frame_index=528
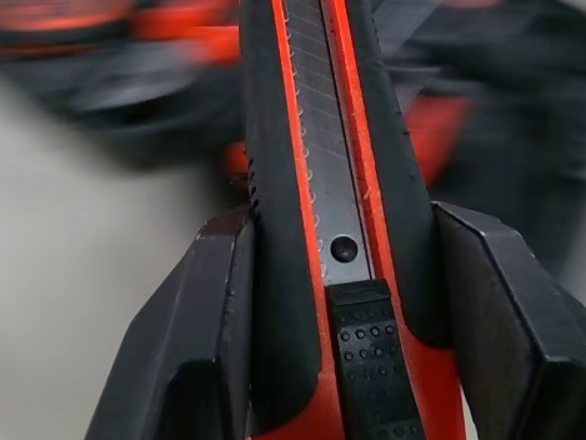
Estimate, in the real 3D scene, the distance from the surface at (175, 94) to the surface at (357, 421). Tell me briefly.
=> Just about 16.4 cm.
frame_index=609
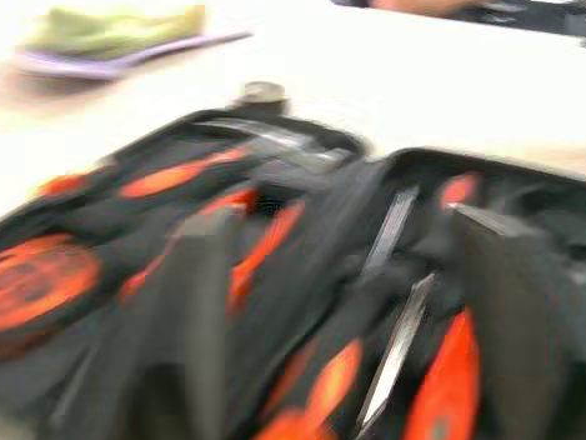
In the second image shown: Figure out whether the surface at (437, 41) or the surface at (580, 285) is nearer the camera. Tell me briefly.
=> The surface at (580, 285).
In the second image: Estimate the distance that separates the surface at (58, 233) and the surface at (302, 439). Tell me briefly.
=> Somewhere around 15.5 cm.
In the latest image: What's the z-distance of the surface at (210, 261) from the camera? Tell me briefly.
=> Maybe 8.7 cm.
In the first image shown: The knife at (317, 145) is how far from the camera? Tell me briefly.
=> That's 9.6 cm.
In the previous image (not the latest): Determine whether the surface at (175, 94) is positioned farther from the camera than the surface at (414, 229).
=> yep
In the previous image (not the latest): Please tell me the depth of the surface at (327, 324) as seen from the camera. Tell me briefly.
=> Its depth is about 7.9 cm.
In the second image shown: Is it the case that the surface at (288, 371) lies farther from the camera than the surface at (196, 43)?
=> nope
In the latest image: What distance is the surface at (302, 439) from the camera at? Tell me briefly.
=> The depth is 15.7 cm.
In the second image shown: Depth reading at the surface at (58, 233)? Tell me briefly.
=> Roughly 24.0 cm from the viewpoint.
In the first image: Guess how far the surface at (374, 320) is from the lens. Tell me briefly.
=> That's 7.8 cm.
